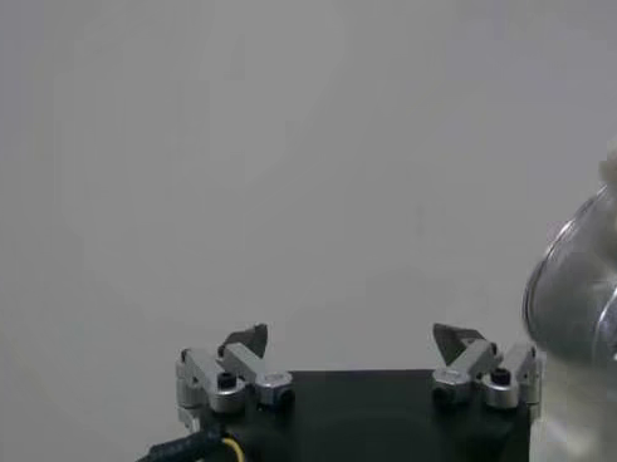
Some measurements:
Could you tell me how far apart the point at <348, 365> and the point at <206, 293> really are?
22.2 centimeters.
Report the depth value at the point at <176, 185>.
58.8 centimeters.
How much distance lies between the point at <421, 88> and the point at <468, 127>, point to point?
8.2 centimeters.
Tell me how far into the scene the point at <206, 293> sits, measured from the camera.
58.3 centimeters.
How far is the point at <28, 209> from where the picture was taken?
60.5 centimeters.
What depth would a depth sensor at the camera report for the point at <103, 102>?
60.2 centimeters.
